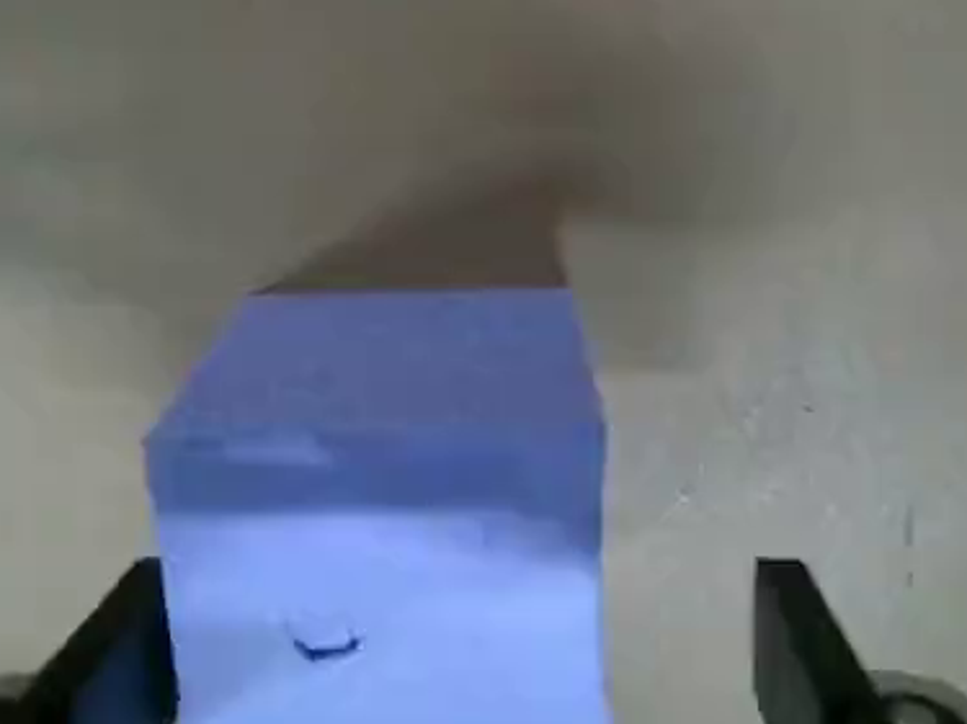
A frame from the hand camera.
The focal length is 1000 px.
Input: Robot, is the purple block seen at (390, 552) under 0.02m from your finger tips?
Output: no
